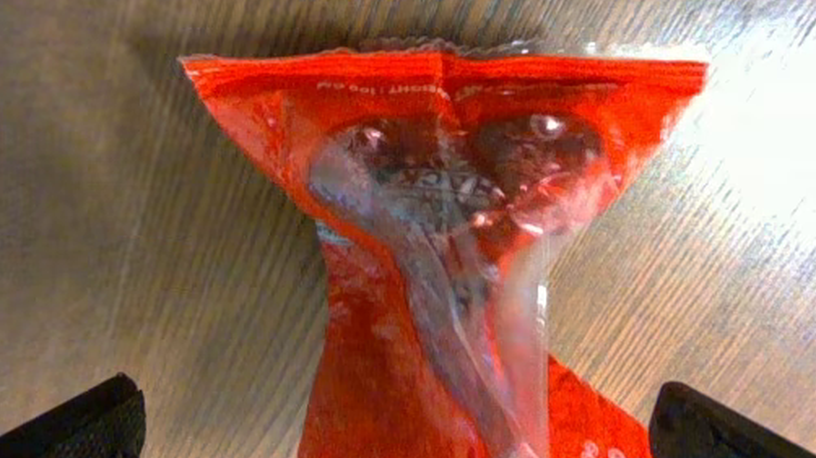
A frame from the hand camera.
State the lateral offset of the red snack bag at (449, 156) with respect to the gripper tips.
Estimate: 1.3 centimeters right.

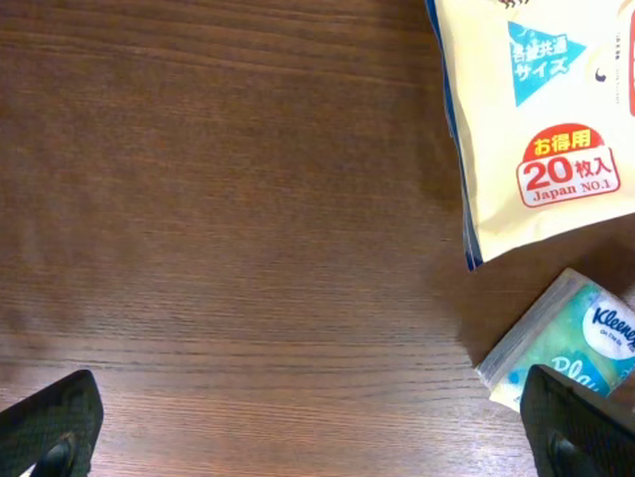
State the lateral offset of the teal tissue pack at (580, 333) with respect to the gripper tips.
Estimate: 12.6 centimeters right.

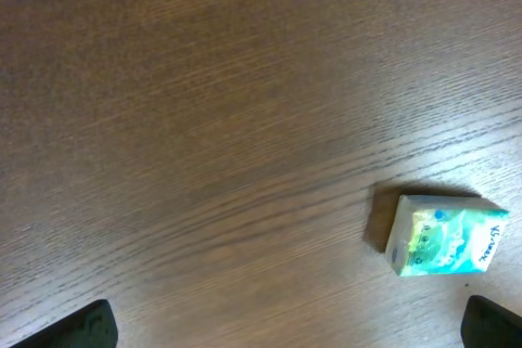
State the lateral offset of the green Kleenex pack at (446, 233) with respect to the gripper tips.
Estimate: 10.2 centimeters right.

